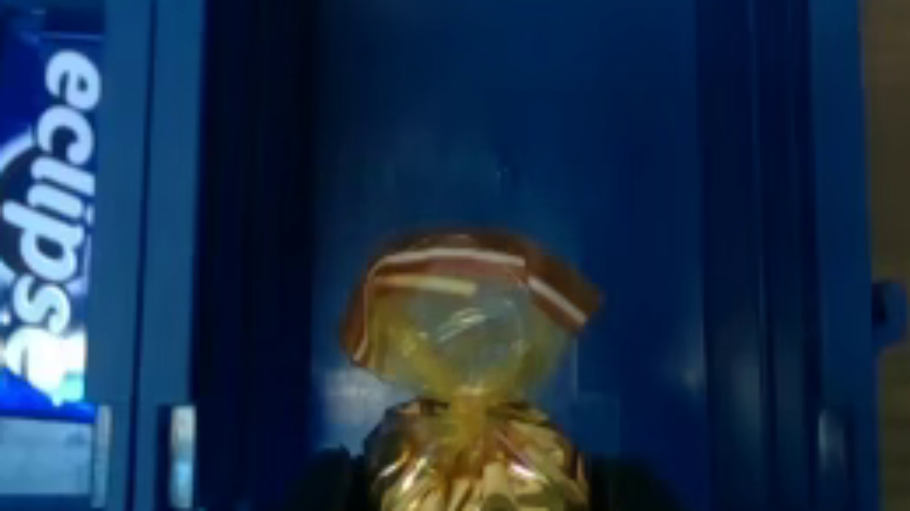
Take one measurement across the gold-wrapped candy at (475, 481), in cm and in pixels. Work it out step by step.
True size ≈ 1.6 cm
Endpoints: (369, 481), (586, 481)
Apparent size = 586 − 369 = 217 px
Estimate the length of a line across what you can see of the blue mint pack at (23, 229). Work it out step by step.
True size ≈ 7.5 cm
Endpoints: (18, 416), (31, 10)
Apparent size = √((31 − 18)² + (416 − 10)²) = 406 px
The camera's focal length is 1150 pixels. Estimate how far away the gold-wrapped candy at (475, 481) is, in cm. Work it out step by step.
Distance from the camera = focal length × true size / apparent size = 1150 × 1.6 / 217 = 8.5 cm
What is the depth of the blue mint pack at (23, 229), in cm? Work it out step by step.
Distance from the camera = focal length × true size / apparent size = 1150 × 7.5 / 406 = 21.2 cm
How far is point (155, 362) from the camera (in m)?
0.15
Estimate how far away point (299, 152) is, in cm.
22.4
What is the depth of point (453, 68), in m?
0.24
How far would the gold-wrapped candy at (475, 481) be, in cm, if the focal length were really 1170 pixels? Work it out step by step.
Distance from the camera = focal length × true size / apparent size = 1170 × 1.6 / 217 = 8.6 cm
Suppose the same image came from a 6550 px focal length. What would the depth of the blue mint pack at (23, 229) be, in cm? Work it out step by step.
Distance from the camera = focal length × true size / apparent size = 6550 × 7.5 / 406 = 121.0 cm
